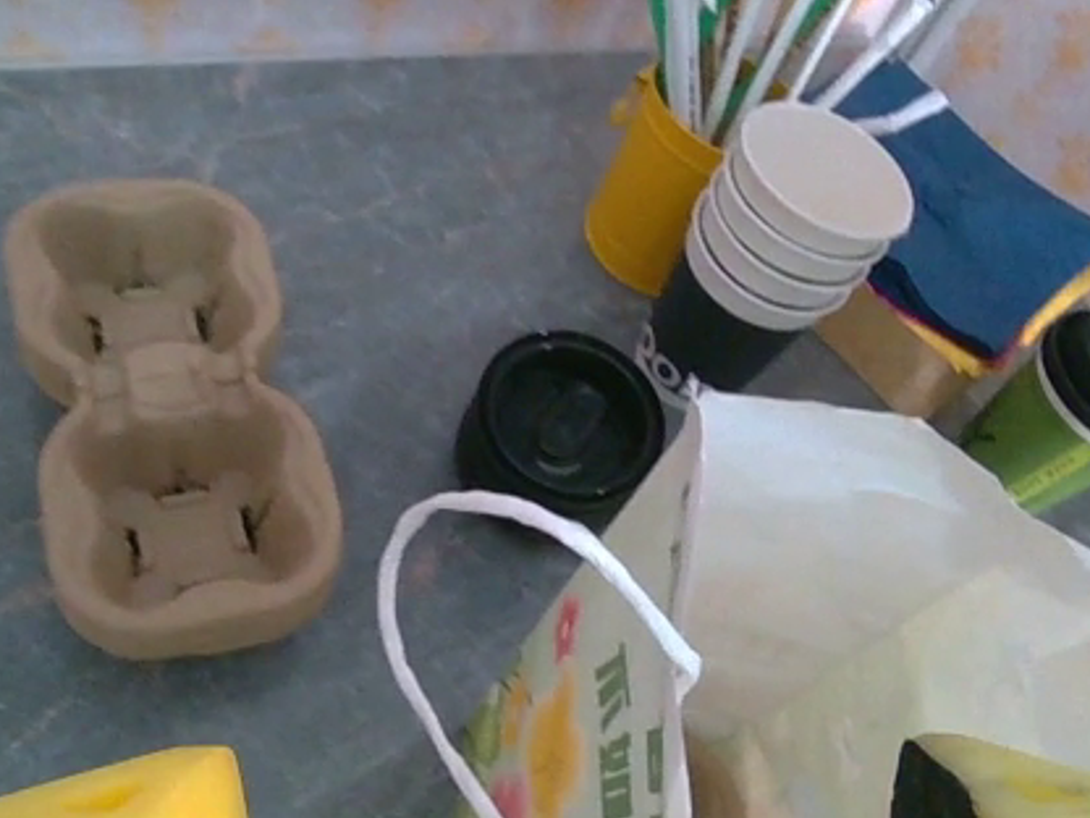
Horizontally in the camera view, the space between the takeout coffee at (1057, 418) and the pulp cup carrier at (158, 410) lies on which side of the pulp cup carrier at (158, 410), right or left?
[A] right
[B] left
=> [A]
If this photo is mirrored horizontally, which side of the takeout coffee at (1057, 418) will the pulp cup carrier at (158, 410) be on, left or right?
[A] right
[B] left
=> [A]
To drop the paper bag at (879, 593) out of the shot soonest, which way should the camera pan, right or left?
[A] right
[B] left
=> [B]
